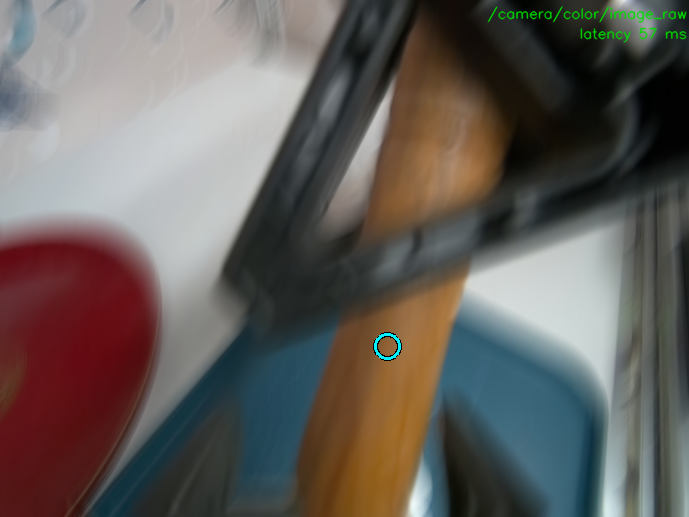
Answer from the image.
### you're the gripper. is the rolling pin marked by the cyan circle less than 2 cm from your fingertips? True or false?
false

